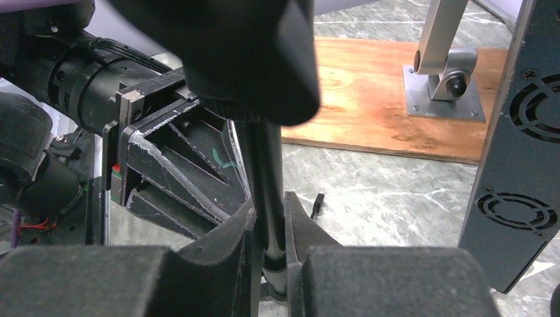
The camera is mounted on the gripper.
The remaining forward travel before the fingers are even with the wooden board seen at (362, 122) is 20.0 centimetres.
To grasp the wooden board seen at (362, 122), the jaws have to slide right.
